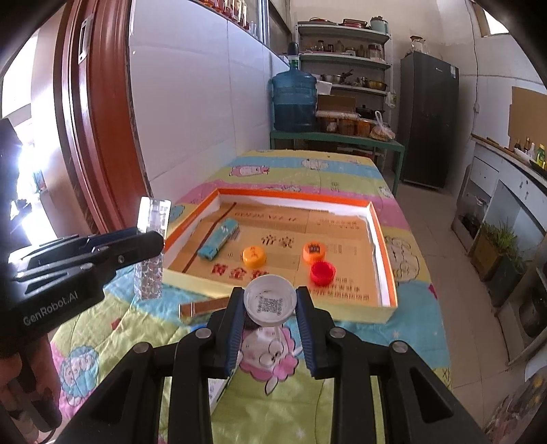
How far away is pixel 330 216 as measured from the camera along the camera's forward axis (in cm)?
36.1

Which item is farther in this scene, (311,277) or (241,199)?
(241,199)

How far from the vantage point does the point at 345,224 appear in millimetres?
340

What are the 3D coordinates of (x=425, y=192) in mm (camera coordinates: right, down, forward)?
(1579, -473, 1690)

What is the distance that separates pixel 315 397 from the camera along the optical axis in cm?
14.0

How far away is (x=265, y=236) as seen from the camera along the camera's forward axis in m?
0.312

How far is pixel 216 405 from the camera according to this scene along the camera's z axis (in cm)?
13.4

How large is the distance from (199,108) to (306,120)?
2.694ft

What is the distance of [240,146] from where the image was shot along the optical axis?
76.1 cm

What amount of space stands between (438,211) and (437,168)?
0.631 meters

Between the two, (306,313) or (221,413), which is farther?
(221,413)

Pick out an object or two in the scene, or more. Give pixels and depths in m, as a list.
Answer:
- gold box (205,306): 0.205 m
- white printed box (219,386): 0.142 m
- white cap (270,301): 0.114 m
- orange-rimmed cardboard tray (383,260): 0.241 m
- red cap (322,272): 0.247 m
- teal box (219,243): 0.293 m

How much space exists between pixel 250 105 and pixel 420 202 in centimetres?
163.9

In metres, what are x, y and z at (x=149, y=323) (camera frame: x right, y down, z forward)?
(-0.141, 0.098, 0.199)

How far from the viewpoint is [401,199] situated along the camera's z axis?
5.077 ft

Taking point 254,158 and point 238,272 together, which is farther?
point 254,158

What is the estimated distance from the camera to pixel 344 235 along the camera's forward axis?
0.313 meters

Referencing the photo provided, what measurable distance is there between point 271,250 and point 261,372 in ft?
0.544
